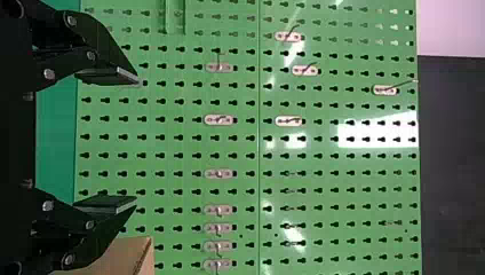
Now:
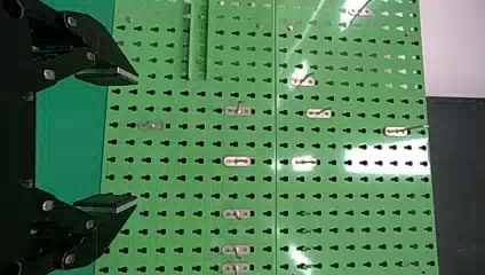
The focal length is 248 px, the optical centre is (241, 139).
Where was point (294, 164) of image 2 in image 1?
[278, 123]
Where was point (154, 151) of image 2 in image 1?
[132, 110]
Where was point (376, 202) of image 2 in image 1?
[362, 162]
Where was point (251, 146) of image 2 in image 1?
[233, 104]
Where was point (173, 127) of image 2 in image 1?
[150, 85]
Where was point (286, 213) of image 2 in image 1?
[270, 173]
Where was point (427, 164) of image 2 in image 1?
[415, 124]
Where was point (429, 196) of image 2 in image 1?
[415, 156]
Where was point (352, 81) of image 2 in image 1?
[341, 37]
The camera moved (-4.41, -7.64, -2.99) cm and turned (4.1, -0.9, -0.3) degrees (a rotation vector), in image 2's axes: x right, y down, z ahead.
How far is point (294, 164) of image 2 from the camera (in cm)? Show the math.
Match in image 1: (278, 123)
Lens distortion: small
Corrected for the turn = (278, 123) rotated by (-4.1, 0.9, 0.3) degrees = (282, 141)
Shift in y = 141 - 164 = -23 px
Pixels from centre = 141 - 139 = 2 px
Depth = (focal length · move down - pixels from centre · move ahead) / shift = (248 · (-7.64) - 2 · (-2.99)) / (-23) = (-1894.72 - (-5.98)) / (-23) = -1888.74 / (-23) = 82.1 cm
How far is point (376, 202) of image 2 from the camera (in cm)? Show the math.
Match in image 1: (362, 162)
Lens distortion: small
Corrected for the turn = (362, 162) rotated by (-4.1, 0.9, 0.3) degrees = (368, 181)
Shift in y = 181 - 202 = -21 px
Pixels from centre = 181 - 139 = 42 px
Depth = (focal length · move down - pixels from centre · move ahead) / shift = (248 · (-7.64) - 42 · (-2.99)) / (-21) = (-1894.72 - (-125.58)) / (-21) = -1769.14 / (-21) = 84.2 cm
